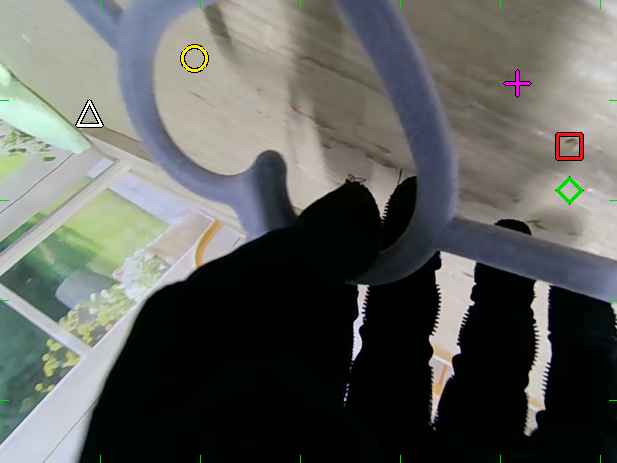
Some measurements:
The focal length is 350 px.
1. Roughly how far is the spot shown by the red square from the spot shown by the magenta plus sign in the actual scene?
0.026 m
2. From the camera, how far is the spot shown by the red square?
0.095 m
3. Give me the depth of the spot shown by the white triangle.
0.335 m
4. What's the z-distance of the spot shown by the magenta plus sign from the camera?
0.090 m
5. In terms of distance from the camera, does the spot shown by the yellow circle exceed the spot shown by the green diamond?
yes
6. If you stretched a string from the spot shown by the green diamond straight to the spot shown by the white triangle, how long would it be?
0.372 m
